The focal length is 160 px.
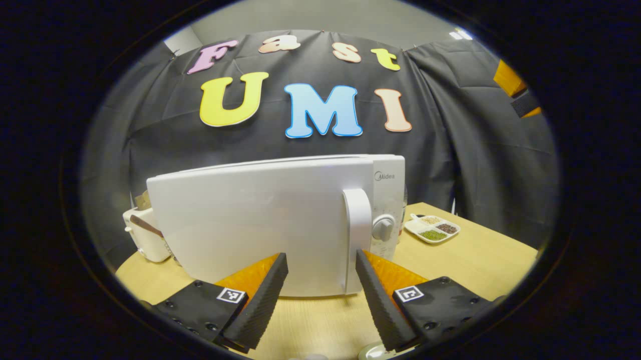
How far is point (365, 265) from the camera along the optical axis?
0.11m

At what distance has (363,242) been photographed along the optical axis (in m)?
0.15

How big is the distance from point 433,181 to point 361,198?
0.92 m

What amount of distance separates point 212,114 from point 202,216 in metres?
0.67

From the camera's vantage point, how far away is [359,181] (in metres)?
0.16

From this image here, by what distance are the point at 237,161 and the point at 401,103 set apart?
979mm

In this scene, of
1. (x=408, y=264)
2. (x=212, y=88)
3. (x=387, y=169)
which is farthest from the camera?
(x=212, y=88)

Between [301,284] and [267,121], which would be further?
[267,121]

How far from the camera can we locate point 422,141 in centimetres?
79.2

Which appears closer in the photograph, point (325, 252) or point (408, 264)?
point (325, 252)

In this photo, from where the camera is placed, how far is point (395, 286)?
75 millimetres

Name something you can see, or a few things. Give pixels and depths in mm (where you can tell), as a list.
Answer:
- white toaster [145,239]
- vertical door handle [358,235]: 145 mm
- white microwave [261,225]: 164 mm

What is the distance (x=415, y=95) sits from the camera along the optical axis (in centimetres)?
79.6

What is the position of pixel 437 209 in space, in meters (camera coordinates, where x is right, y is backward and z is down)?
(0.531, -0.568, 0.140)

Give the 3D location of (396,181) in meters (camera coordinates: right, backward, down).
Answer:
(0.119, -0.230, -0.001)

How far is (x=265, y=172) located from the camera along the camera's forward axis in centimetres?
15.4

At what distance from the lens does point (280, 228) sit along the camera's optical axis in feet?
0.55

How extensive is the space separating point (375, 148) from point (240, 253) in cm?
76.4
